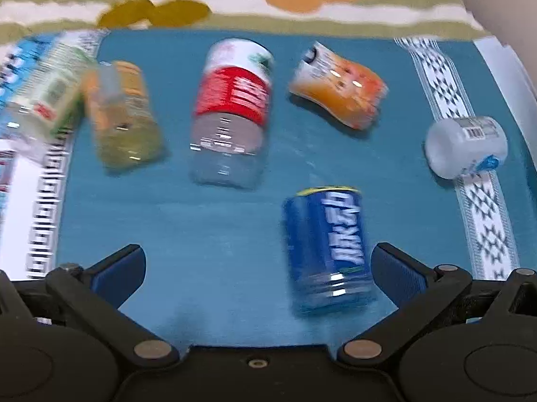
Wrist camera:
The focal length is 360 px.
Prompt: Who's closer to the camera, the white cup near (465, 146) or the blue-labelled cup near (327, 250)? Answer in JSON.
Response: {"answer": "blue-labelled cup"}

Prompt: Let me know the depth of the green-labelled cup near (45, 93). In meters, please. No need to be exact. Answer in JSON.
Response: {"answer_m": 0.27}

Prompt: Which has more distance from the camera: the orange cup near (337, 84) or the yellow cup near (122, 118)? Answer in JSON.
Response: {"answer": "orange cup"}

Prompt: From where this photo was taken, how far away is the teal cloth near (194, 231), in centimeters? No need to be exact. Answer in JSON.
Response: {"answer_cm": 29}

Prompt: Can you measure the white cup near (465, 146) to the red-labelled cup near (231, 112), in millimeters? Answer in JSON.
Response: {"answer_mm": 215}

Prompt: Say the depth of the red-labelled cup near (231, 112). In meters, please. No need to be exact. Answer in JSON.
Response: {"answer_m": 0.27}

